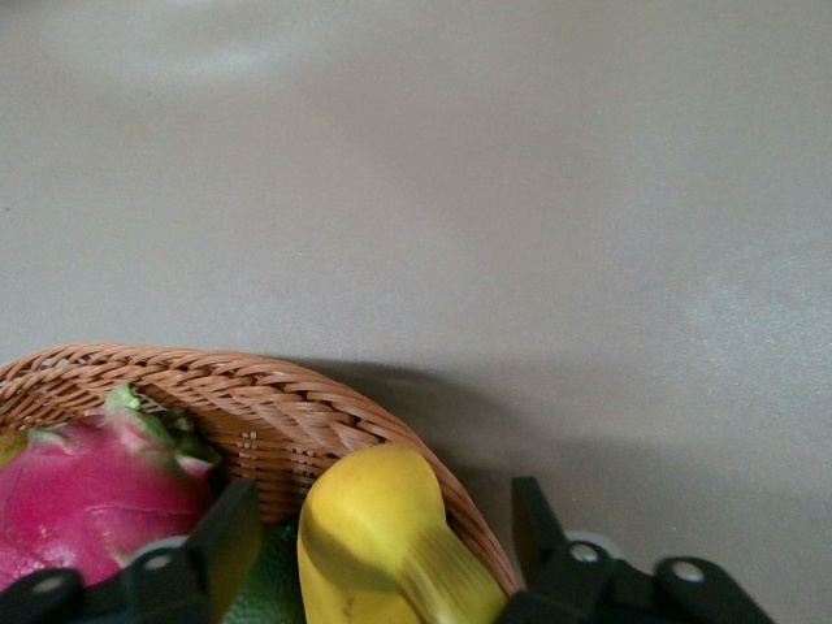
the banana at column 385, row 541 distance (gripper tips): 46 mm.
